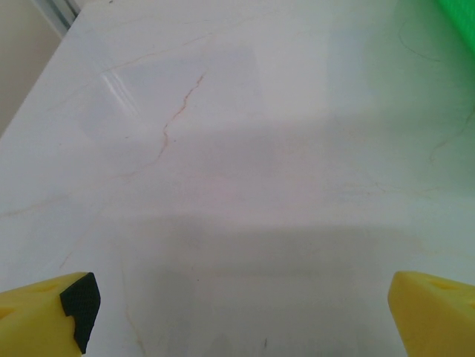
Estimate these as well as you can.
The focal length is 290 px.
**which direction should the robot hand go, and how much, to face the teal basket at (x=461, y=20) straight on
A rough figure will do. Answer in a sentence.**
Move 15 cm right and 8 cm up.

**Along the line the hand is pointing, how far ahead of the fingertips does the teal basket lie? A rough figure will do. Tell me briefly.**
Around 15 cm to go.

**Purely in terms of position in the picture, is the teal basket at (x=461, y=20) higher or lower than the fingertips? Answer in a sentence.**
In the picture, the teal basket at (x=461, y=20) appears higher than the fingertips.

